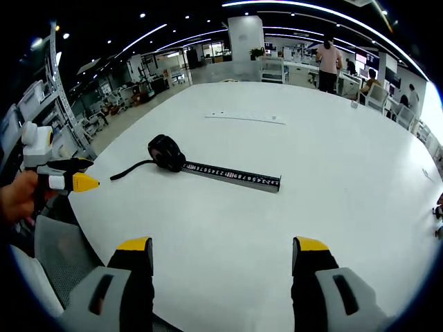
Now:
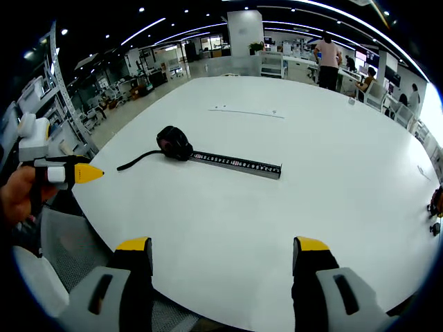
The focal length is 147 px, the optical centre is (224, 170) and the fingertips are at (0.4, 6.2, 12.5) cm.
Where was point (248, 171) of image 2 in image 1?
[244, 183]
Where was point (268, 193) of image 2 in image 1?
[266, 205]
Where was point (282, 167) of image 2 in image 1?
[281, 179]
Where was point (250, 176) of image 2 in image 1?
[246, 189]
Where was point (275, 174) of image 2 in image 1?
[274, 187]
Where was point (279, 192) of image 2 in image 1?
[278, 204]
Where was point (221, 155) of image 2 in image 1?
[215, 167]
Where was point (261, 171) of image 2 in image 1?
[259, 184]
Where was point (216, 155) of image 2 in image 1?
[209, 166]
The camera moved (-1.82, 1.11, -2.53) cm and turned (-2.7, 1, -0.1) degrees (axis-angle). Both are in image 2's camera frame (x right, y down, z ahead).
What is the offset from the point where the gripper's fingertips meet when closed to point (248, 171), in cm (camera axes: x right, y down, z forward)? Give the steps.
Match in image 1: (244, 183)
Lens distortion: small
Corrected for the turn = (244, 183) rotated by (2.7, -1, 0.1) degrees = (241, 176)
Disparity in x = 241 − 248 = -7 px, too small to triangulate
Depth by eye ≈ 31.6 cm
Right of the camera ≈ 5.3 cm
Down from the camera ≈ 0.1 cm
Offset = (right, down, depth) − fingertips = (5.3, 0.1, 31.6) − (0.4, 6.2, 12.5) = (4.9, -6.1, 19.1) cm
Is that point where the fingertips would close? no
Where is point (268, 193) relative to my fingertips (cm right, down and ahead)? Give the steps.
Match in image 1: (266, 205)
Lens distortion: small
Corrected for the turn = (266, 205) rotated by (2.7, -1, 0.1) degrees = (263, 198)
Disparity in x = 263 − 268 = -5 px, too small to triangulate
Depth by eye ≈ 28.2 cm
Right of the camera ≈ 8.8 cm
Down from the camera ≈ 4.5 cm
Offset = (right, down, depth) − fingertips = (8.8, 4.5, 28.2) − (0.4, 6.2, 12.5) = (8.4, -1.7, 15.7) cm
Is that point where the fingertips would close? no
